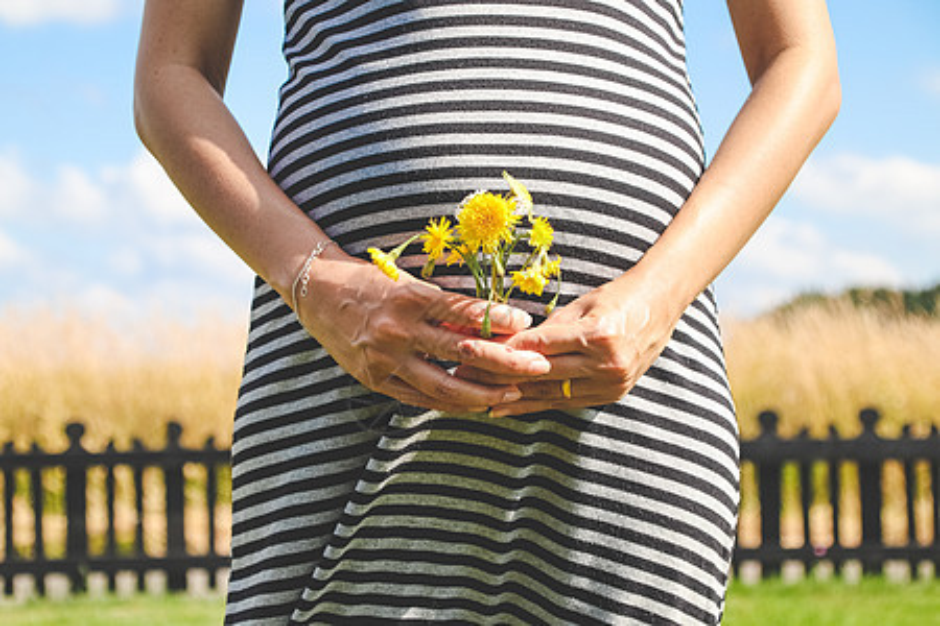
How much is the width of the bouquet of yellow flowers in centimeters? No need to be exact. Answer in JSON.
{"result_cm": 13}
